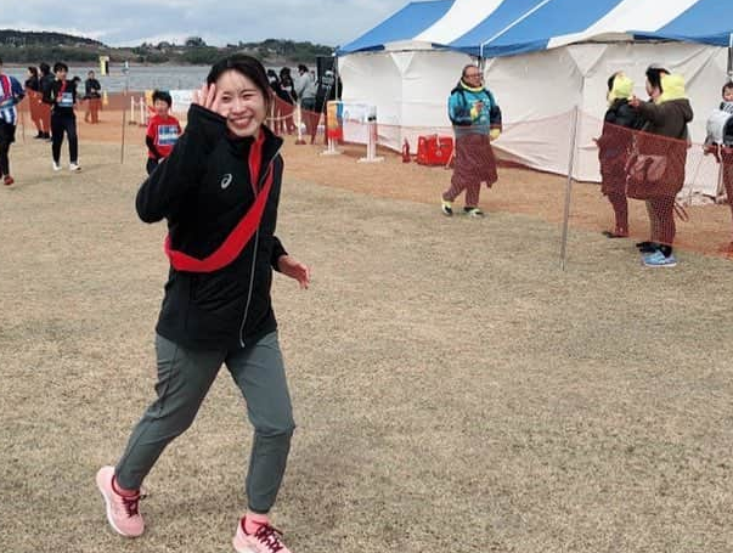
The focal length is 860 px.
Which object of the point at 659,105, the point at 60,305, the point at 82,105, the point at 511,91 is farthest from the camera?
the point at 82,105

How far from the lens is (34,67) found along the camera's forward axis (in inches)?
951

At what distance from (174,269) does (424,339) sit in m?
3.18

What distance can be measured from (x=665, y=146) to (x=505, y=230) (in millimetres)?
2348

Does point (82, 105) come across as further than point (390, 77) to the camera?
Yes

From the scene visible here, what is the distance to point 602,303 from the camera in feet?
22.4

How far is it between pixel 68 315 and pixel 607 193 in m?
5.78

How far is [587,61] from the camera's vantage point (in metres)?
13.6

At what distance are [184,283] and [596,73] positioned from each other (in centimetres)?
1192

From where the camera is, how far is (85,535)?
3.36 m

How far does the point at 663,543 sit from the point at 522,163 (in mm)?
12851

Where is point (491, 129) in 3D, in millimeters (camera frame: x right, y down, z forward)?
(1549, -1818, 10657)

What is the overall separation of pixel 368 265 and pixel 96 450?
4.29 m

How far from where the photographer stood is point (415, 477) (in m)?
3.89

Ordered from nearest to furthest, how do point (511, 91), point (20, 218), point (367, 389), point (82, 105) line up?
point (367, 389) → point (20, 218) → point (511, 91) → point (82, 105)

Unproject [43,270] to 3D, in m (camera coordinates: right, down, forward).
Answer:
(-2.95, -0.05, 7.83)

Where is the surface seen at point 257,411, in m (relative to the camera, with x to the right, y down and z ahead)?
(-0.38, 0.47, 2.97)

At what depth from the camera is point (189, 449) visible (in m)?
4.14

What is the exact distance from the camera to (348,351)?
5592 millimetres

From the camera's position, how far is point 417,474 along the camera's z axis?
12.8 ft

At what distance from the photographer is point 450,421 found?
451 centimetres

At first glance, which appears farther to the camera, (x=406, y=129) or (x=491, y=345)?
(x=406, y=129)

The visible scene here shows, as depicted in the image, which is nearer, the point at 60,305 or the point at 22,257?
the point at 60,305
